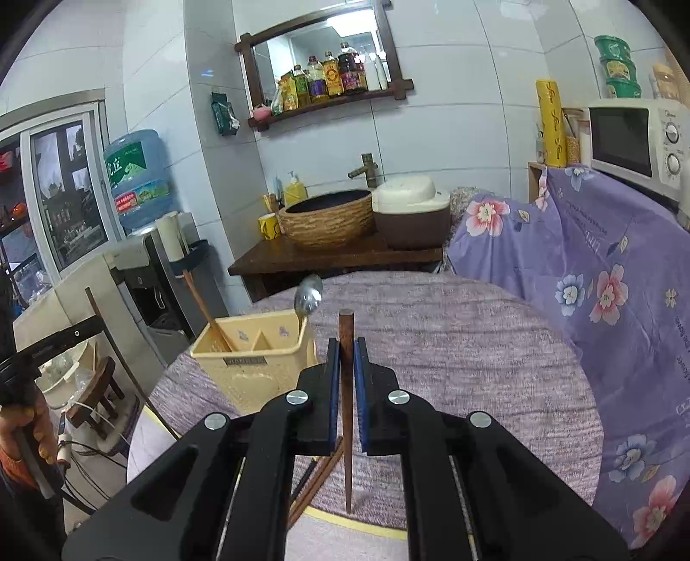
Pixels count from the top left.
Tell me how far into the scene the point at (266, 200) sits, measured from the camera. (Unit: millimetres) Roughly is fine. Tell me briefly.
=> 1239 mm.
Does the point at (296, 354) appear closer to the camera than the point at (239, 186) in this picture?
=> yes
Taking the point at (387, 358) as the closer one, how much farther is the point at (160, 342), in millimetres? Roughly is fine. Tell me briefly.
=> by 595 mm
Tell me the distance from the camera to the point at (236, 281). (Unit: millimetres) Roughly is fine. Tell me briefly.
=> Roughly 1088 mm from the viewpoint.
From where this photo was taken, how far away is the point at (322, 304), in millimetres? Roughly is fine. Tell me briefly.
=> Roughly 602 mm from the viewpoint.
